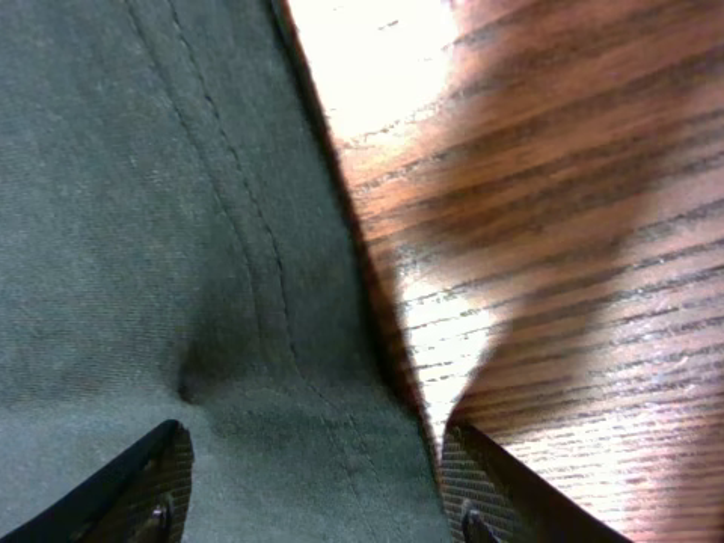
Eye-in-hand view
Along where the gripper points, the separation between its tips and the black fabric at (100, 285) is 1 centimetre.
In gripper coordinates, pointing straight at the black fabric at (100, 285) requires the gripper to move up.
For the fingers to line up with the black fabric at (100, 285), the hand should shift 4 centimetres to the left.
